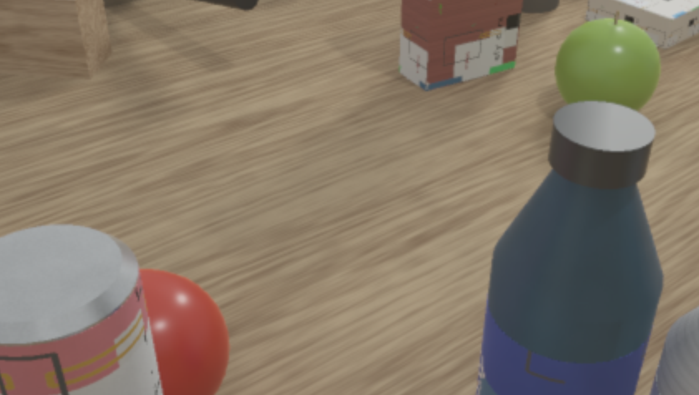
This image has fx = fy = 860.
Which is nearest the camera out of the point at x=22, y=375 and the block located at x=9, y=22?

point at x=22, y=375

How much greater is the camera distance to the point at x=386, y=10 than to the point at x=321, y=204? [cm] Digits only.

25.7

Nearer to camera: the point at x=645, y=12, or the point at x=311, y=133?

point at x=311, y=133

